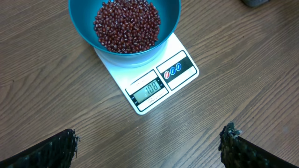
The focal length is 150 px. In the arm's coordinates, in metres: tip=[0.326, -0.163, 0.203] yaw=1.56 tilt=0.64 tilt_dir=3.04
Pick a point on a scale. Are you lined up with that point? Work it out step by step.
Scale: at (179, 48)
Going straight down, the gripper lands at: (141, 120)
Error right in the picture ≈ 0.073 m
Error up in the picture ≈ 0.141 m
Picture right, in the arm's axes = (cos(yaw), sin(yaw)) = (cos(1.56), sin(1.56)) = (0.011, 1.000)
Picture up, in the arm's axes = (-sin(yaw), cos(yaw)) = (-1.000, 0.011)
Move = error right × picture right + error up × picture up = 0.073 × (0.011, 1.000) + 0.141 × (-1.000, 0.011) = (-0.140, 0.075) m
New position = tip + move = (0.326, -0.163) + (-0.140, 0.075) = (0.186, -0.088) m
Length of the move = √((-0.140)² + 0.075²) = 0.159 m
Lined up (within 0.02 m)? 0.159 ≥ 0.02, so no
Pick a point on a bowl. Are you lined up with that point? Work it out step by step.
Bowl: at (170, 18)
Going straight down, the gripper lands at: (141, 120)
Error right in the picture ≈ 0.043 m
Error up in the picture ≈ 0.170 m
Picture right, in the arm's axes = (cos(yaw), sin(yaw)) = (cos(1.56), sin(1.56)) = (0.011, 1.000)
Picture up, in the arm's axes = (-sin(yaw), cos(yaw)) = (-1.000, 0.011)
Move = error right × picture right + error up × picture up = 0.043 × (0.011, 1.000) + 0.170 × (-1.000, 0.011) = (-0.170, 0.045) m
New position = tip + move = (0.326, -0.163) + (-0.170, 0.045) = (0.156, -0.118) m
Length of the move = √((-0.170)² + 0.045²) = 0.176 m
Lined up (within 0.02 m)? 0.176 ≥ 0.02, so no
